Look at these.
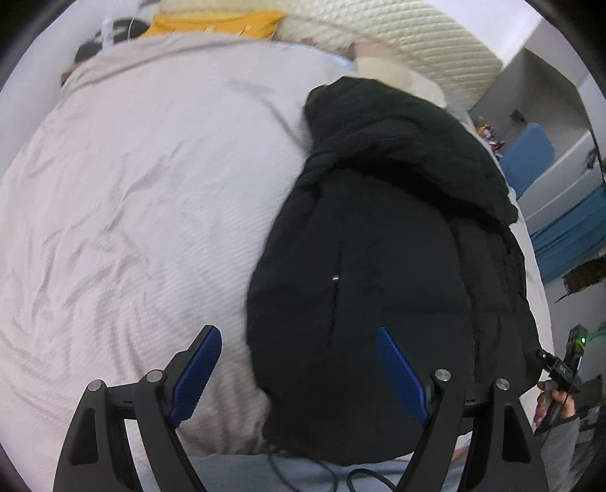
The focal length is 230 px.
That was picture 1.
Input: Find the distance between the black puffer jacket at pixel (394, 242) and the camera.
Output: 278 millimeters
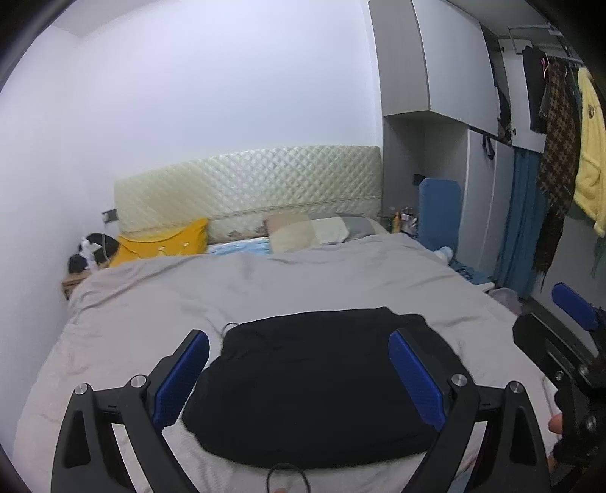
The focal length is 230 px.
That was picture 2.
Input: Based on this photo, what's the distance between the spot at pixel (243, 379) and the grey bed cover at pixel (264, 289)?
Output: 511 millimeters
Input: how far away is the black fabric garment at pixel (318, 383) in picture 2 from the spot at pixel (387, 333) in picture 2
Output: 194 millimeters
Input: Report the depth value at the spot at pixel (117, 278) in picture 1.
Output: 221 millimeters
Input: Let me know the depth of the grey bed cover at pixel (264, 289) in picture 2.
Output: 848 millimeters
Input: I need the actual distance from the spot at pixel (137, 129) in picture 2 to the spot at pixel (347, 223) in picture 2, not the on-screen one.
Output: 1455 millimeters
